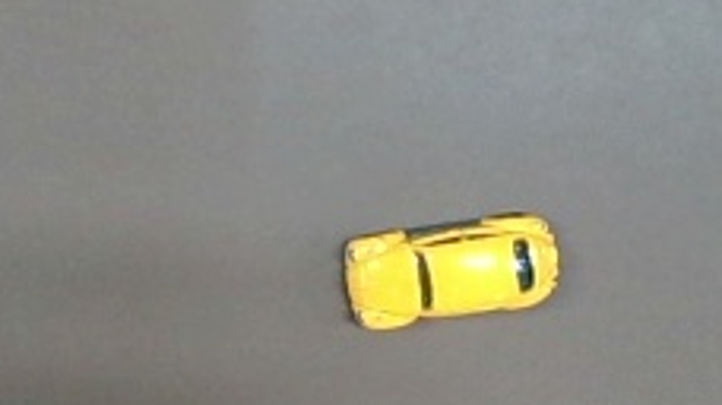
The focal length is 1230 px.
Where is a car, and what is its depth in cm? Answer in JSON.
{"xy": [451, 267], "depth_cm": 60.2}
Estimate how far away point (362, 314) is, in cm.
61.4
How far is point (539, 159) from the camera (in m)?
0.635
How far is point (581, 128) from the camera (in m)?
0.634
